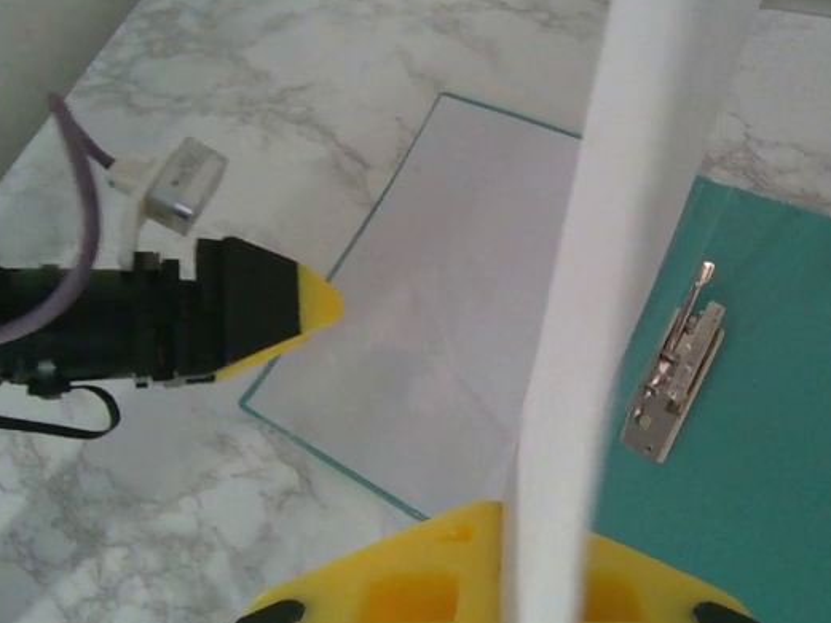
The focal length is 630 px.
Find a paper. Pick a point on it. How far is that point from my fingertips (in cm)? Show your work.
Where the fingertips would meet: at (501, 537), depth ≈ 9.3 cm
Paper: at (407, 392), depth ≈ 44.6 cm
Forward = object depth - fingertip depth = 44.6 - 9.3 = 35.3 cm
Right of the fingertips ≈ -6.4 cm
Down from the fingertips ≈ 3.3 cm
Straight-line distance = sqrt(forward^2 + right^2 + down^2) = sqrt(35.3^2 + (-6.4)^2 + 3.3^2) = 36.0 cm
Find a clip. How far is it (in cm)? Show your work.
Position in the image: (659, 408)
Opposite edges: (638, 451), (711, 302)
Span in pixels = sqrt((711 - 638)^2 + (451 - 302)^2) = 166 px
Actual span ≈ 11.1 cm
Depth = focal length * actual span / span in pixels = 630 * 11.1 / 166 = 42.1 cm
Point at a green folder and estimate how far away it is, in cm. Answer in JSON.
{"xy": [828, 485], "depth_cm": 36.3}
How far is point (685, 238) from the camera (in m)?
0.44
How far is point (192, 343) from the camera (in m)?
0.28
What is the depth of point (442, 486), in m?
0.41
